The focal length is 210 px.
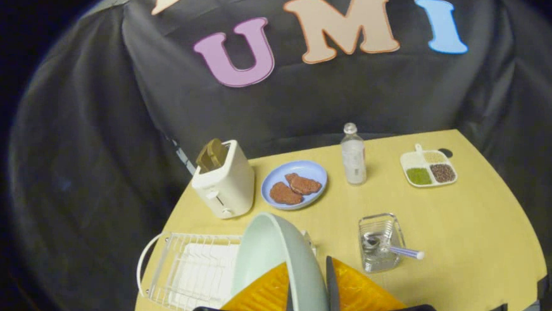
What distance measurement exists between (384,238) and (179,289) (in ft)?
1.789

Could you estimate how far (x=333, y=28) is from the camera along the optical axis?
0.571 meters

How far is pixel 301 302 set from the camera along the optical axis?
7.3 cm

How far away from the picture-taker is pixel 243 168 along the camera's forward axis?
63.5 centimetres

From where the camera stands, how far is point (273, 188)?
621 millimetres

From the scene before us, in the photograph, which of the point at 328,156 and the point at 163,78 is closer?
the point at 328,156

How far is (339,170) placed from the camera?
61.2 centimetres

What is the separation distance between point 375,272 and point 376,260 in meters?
0.031

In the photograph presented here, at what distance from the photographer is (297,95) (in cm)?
78.0

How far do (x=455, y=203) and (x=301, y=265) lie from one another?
49.7cm

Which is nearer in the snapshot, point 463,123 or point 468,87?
point 468,87

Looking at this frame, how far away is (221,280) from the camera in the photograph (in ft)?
1.313

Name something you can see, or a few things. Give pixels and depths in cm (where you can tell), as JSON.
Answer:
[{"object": "clear basket", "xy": [379, 242]}, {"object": "yellow table", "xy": [463, 247], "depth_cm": 25.6}, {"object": "pale green plate", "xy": [277, 258]}, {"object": "cream toaster", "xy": [223, 178], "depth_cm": 51.6}, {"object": "white wire dish rack", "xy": [185, 270]}, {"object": "clear bottle", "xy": [353, 156]}]

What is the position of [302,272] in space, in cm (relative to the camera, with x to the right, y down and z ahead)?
(1.1, 7.0, 9.3)

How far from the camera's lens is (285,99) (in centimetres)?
80.2

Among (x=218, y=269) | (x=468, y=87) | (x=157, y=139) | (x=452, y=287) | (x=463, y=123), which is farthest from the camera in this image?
(x=157, y=139)

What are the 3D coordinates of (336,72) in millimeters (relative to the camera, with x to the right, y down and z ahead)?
(202, -355, 681)

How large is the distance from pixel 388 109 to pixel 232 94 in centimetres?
63.2
